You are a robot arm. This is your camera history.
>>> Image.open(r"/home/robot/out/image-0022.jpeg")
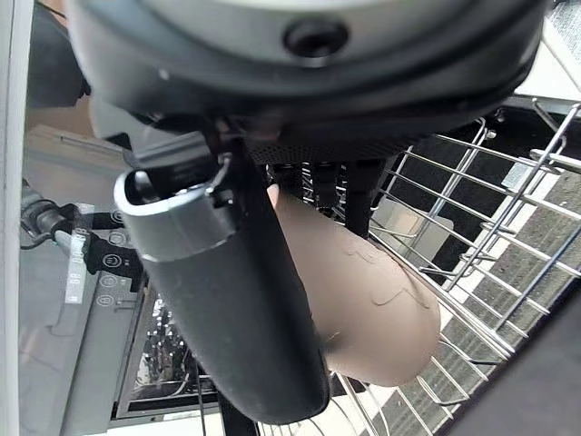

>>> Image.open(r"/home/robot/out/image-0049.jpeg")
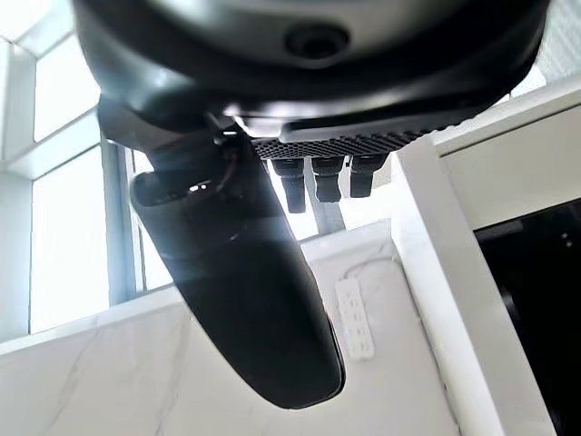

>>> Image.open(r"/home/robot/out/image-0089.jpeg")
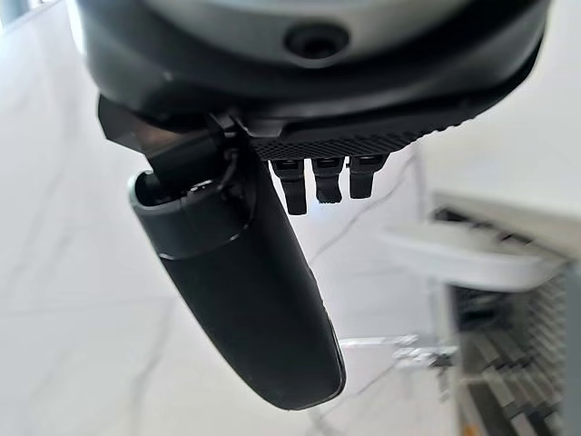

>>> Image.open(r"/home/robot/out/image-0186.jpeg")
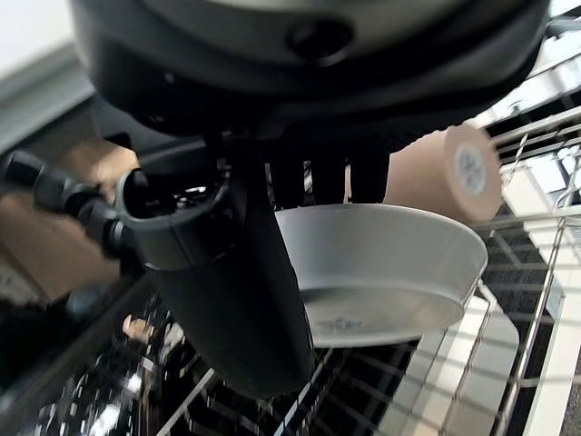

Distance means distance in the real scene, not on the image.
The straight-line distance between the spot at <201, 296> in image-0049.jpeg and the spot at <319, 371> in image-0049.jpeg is 4.1 centimetres.
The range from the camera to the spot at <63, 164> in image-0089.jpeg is 80.9 centimetres.
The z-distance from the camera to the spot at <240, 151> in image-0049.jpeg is 6.4 centimetres.
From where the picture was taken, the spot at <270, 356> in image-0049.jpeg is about 7.6 centimetres away.
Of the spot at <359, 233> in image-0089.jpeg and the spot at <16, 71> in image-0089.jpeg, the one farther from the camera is the spot at <16, 71> in image-0089.jpeg.
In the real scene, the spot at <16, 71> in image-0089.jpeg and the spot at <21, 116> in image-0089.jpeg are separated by 13.2 centimetres, point to point.
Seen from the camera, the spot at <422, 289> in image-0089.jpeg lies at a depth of 64.0 centimetres.
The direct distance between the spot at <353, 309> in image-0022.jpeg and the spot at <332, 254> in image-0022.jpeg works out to 2.4 centimetres.
